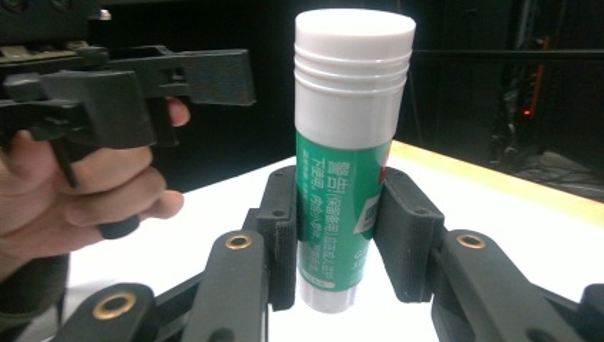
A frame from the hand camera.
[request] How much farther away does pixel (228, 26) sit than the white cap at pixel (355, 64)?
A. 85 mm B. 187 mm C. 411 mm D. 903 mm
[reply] D
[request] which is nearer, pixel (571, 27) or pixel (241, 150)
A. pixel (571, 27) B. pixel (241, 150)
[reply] B
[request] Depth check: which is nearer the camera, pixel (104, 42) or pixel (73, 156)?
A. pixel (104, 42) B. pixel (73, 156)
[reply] B
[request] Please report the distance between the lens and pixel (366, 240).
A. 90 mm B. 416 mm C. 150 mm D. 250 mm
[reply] A
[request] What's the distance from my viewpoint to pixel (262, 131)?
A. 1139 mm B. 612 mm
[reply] A
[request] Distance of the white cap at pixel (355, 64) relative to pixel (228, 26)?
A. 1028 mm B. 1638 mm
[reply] A
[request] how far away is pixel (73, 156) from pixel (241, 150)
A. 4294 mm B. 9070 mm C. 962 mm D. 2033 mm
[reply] C
